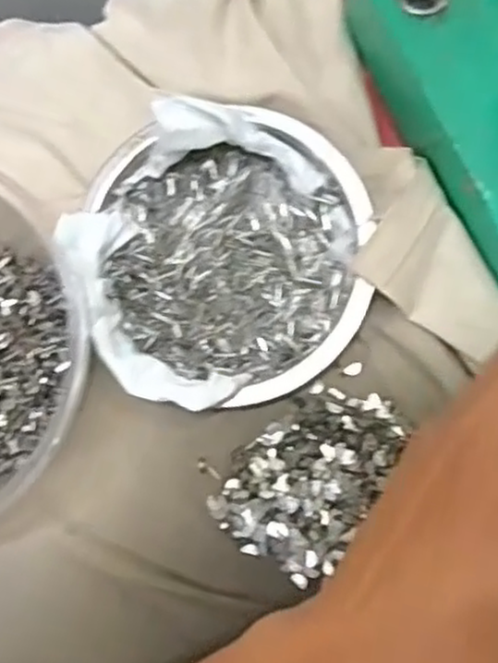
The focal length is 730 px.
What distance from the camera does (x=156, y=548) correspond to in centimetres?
30.1

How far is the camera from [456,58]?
0.897 ft

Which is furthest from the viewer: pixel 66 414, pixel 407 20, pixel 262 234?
pixel 262 234

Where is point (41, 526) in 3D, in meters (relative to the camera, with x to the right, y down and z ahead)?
(-0.085, 0.079, 0.301)

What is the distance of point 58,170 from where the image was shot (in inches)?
13.29

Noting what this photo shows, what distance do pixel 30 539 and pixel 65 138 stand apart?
0.584ft

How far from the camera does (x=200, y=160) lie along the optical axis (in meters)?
0.32

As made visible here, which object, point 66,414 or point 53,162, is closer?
point 66,414

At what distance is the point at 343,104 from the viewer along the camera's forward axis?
31.8 cm

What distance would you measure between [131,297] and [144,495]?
8.2 centimetres

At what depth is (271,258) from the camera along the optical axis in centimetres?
31.2

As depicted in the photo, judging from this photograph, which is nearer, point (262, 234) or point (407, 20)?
point (407, 20)

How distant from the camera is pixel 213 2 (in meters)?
0.32

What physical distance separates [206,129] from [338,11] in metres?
0.09

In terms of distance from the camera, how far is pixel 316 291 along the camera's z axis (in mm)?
307

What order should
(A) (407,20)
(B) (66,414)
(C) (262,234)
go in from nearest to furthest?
(B) (66,414), (A) (407,20), (C) (262,234)

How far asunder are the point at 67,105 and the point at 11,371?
12.6cm

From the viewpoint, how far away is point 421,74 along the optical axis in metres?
0.28

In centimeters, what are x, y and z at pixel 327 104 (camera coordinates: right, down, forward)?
(3.4, -10.0, 31.7)

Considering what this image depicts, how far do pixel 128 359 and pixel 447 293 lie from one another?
128mm

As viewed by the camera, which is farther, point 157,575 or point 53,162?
point 53,162

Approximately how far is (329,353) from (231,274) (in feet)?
0.18

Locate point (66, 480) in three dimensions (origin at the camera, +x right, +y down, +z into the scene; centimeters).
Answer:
(-7.5, 6.1, 30.2)
